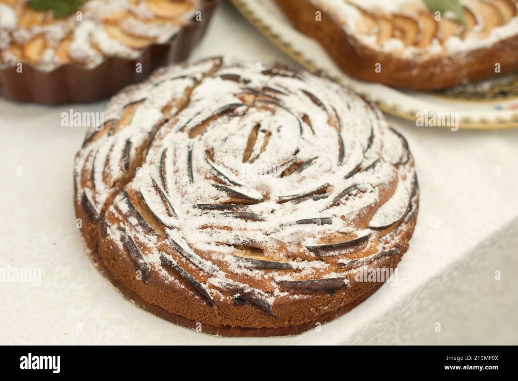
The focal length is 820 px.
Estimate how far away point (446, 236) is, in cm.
64.7
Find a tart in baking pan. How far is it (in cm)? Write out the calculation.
Location: (245, 197)
Opposite edges: (74, 182), (416, 210)
Size in the image = sqrt((416 - 74)**2 + (210 - 182)**2) = 343 px
Physical size ~ 24.5 cm
Distance from the camera = focal length * physical size / size in the image = 820 * 24.5 / 343 = 58.6 cm
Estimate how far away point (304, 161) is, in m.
0.60
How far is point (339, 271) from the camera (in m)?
0.57
